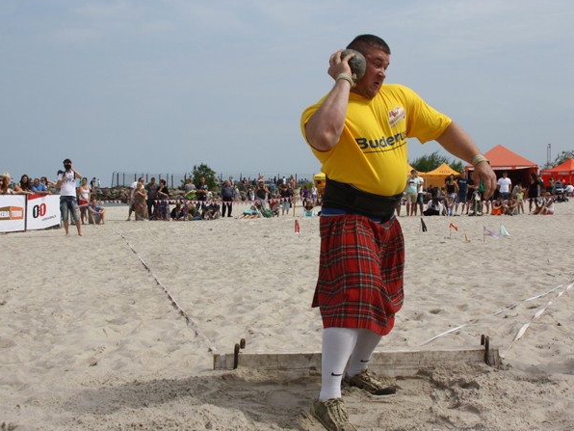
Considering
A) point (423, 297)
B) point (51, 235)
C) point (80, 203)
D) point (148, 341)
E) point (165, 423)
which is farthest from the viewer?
point (80, 203)

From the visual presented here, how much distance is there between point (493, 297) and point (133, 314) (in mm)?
3414

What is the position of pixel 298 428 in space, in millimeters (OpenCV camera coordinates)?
(53, 1009, 3189)

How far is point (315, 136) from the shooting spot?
3.02 metres

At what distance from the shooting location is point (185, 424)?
3.10m

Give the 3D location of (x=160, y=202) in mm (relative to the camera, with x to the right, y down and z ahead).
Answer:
(-4226, -418, 22451)

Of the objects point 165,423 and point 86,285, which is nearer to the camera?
point 165,423

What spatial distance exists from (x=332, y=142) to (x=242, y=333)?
8.61 ft

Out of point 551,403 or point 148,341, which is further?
point 148,341

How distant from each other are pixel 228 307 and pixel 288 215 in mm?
19215

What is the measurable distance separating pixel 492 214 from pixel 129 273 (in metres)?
17.1

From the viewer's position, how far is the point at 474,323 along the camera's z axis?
5365 mm

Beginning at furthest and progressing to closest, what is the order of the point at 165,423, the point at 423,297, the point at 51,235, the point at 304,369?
the point at 51,235, the point at 423,297, the point at 304,369, the point at 165,423

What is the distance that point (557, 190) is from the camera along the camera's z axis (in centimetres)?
3396

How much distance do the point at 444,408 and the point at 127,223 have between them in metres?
18.1

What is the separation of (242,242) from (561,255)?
5541 millimetres

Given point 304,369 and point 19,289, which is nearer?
point 304,369

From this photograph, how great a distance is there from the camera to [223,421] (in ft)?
10.4

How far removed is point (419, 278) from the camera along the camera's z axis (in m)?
7.77

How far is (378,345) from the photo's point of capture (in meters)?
4.77

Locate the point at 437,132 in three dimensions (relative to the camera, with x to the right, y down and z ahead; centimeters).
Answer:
(84, -46, 372)

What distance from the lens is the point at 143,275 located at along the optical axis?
8220 mm

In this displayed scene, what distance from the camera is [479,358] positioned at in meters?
4.04
